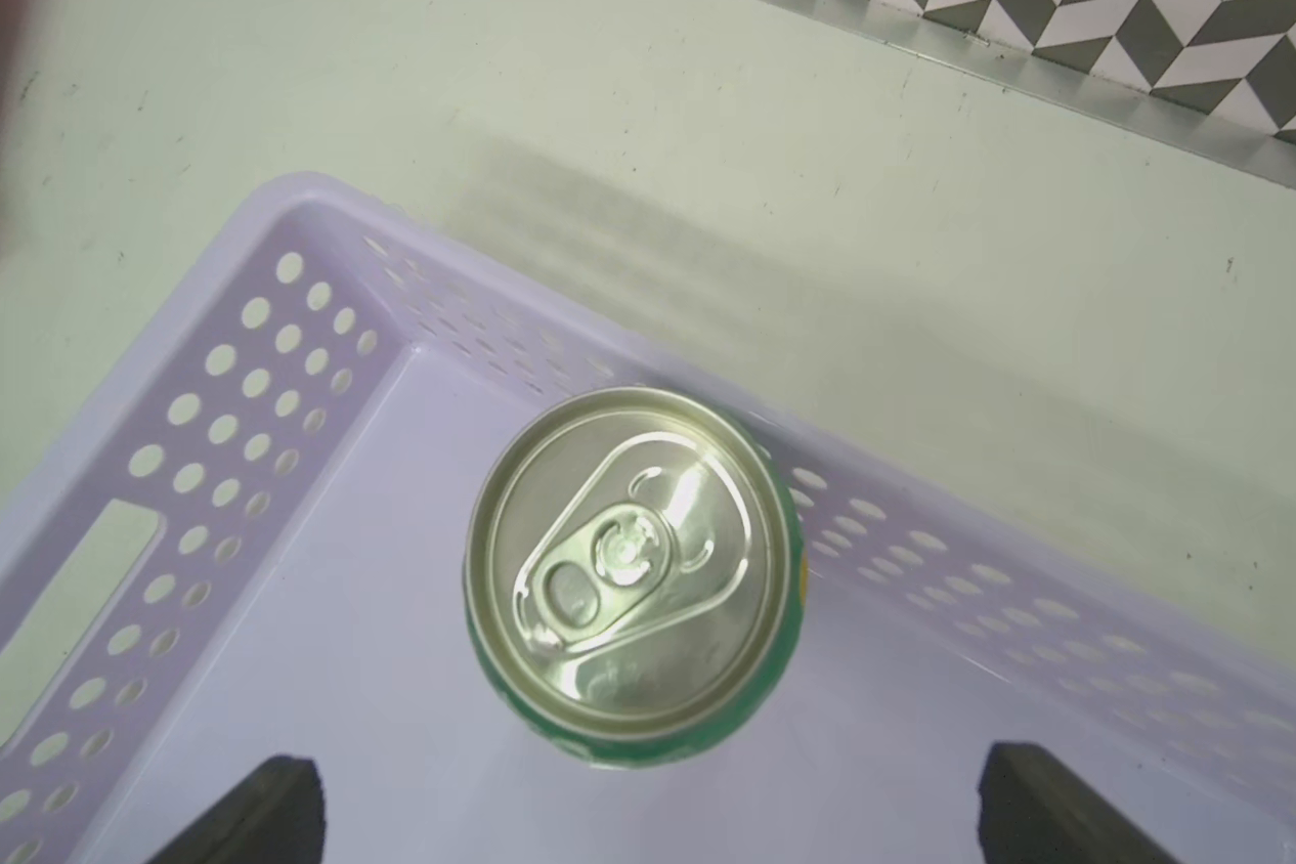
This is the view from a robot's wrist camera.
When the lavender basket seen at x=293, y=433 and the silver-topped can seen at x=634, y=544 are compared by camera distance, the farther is the lavender basket.
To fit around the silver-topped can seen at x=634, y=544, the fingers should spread 5.6 centimetres.
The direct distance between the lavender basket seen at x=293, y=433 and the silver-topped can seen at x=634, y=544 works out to 15.7 centimetres.
